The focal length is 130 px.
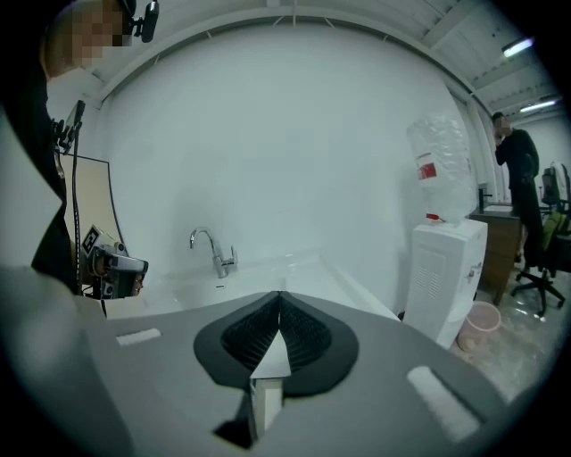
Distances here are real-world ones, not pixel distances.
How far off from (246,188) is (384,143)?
834 millimetres

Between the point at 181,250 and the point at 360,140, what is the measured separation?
1178 millimetres

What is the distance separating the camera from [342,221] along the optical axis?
65.6cm

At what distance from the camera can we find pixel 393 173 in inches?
24.89

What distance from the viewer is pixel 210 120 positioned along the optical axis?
590 millimetres

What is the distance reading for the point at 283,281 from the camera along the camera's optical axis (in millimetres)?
543

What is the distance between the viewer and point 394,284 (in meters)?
0.70

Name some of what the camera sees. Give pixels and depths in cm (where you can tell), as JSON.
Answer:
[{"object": "faucet", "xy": [215, 253], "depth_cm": 60.2}, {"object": "person", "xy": [518, 178]}]

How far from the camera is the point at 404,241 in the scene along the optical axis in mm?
675

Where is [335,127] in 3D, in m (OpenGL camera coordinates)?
(0.289, 0.529, -0.605)

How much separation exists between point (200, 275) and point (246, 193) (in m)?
0.52

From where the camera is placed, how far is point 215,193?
0.63 metres

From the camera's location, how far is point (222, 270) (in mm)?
617

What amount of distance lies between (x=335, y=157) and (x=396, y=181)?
410mm

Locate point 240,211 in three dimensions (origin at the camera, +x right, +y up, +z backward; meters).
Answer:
(-0.204, 0.070, -0.645)
